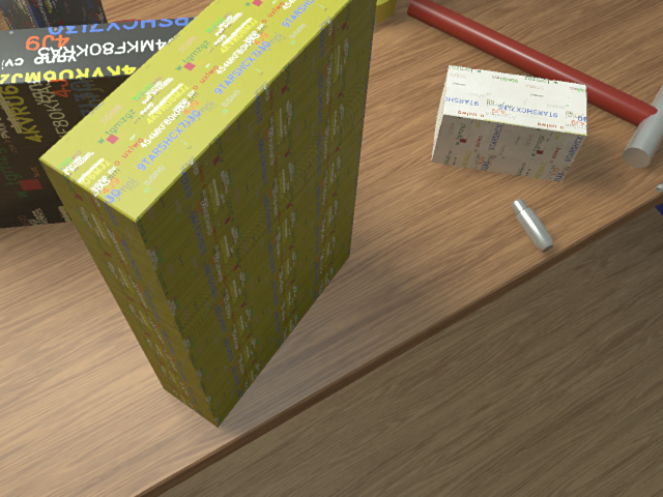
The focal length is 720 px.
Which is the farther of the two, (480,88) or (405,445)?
(405,445)

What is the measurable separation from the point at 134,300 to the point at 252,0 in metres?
0.180

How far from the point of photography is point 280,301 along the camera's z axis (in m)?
0.546

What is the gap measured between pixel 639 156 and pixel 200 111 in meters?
0.523

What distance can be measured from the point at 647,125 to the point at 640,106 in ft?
0.082

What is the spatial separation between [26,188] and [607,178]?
0.544 m

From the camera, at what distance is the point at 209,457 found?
57.4cm

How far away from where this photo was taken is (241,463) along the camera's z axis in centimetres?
133.8

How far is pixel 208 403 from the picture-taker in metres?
0.525

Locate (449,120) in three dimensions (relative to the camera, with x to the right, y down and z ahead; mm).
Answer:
(107, -117, 659)

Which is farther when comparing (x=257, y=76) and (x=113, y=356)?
(x=113, y=356)

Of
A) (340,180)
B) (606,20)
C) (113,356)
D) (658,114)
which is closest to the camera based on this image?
(340,180)

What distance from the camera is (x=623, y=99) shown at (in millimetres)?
733

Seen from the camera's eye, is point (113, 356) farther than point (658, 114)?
No

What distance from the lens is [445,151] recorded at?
27.50 inches

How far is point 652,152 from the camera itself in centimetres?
70.5

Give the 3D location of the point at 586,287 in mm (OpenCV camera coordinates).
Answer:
(545, 83, 1539)

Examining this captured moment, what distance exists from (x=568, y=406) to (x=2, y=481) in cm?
112.1

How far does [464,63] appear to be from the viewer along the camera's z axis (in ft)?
2.572

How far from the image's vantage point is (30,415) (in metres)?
0.583

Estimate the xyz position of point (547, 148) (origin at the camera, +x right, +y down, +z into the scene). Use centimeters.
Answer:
(20.1, -9.3, 67.0)

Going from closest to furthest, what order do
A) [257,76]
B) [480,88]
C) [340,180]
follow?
[257,76] < [340,180] < [480,88]

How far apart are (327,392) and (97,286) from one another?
225 millimetres
